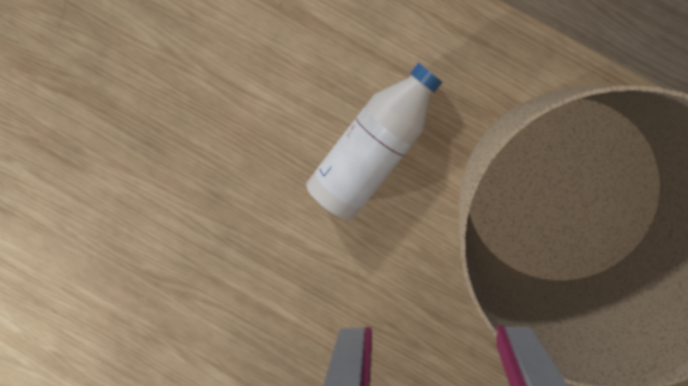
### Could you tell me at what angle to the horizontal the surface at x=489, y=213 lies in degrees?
0 deg

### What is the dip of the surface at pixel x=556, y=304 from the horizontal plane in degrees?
85 deg

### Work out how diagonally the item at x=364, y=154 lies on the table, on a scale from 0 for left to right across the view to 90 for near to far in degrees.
53 deg

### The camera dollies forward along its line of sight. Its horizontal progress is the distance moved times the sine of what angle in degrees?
17 deg

